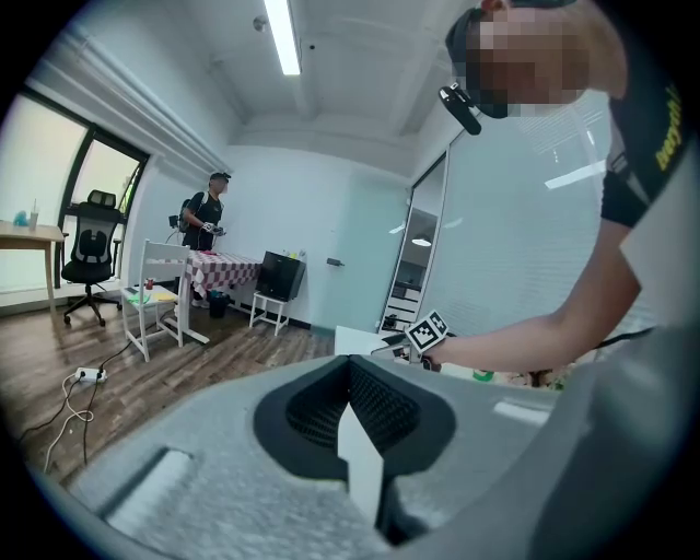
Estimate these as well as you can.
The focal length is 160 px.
As seen in the photo, which lies farther from the camera: the point at (447, 307) or the point at (339, 209)? Return JSON.
Answer:
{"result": "point at (339, 209)"}
Report the depth value at the point at (347, 417). Report lengths in metres. Return JSON.
Answer:
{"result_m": 0.22}
how far away is the point at (387, 173) from the point at (347, 417)
Report lengths in metres. Return JSON.
Answer:
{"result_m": 2.66}
From the viewpoint of this shot, is the point at (360, 289) under 3.7m away? Return JSON.
Answer:
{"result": true}
